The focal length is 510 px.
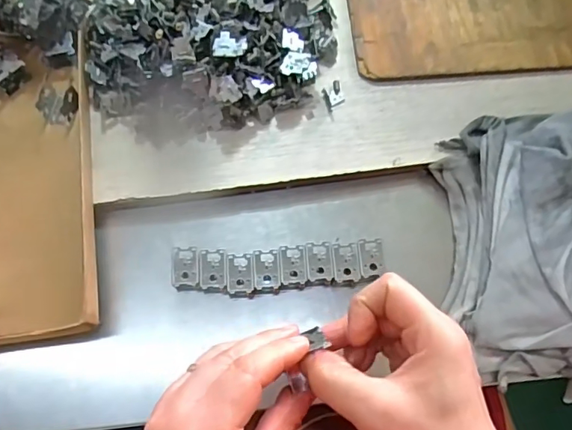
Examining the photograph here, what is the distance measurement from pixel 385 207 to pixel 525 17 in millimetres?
250

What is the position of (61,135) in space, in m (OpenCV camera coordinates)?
(-0.207, -0.073, 0.470)

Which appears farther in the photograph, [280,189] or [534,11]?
[534,11]

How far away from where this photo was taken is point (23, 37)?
455 mm

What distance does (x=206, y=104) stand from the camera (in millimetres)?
463

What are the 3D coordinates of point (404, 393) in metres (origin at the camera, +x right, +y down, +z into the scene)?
(0.061, 0.092, 0.263)

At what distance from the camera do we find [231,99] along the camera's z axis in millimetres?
466

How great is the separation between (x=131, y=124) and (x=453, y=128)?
30.2 cm

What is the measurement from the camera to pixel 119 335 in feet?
1.446

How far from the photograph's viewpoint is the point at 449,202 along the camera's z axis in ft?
1.557

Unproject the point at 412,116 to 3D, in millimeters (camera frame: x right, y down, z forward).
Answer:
(120, -93, 485)

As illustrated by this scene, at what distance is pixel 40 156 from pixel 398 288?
0.350m

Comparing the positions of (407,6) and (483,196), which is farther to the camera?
(407,6)

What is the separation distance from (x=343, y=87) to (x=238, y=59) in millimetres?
105

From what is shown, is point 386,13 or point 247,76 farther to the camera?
point 386,13

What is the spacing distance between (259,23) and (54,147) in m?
0.222

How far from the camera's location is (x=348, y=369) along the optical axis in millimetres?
276

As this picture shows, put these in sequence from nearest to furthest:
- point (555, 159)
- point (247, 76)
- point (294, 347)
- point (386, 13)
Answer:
point (294, 347) → point (555, 159) → point (247, 76) → point (386, 13)

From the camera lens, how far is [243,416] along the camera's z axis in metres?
0.250

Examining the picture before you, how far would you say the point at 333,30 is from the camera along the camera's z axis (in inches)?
19.88

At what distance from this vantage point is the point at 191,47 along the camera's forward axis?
17.78 inches

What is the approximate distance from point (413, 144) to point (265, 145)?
0.452 feet

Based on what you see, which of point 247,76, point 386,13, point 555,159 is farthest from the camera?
point 386,13
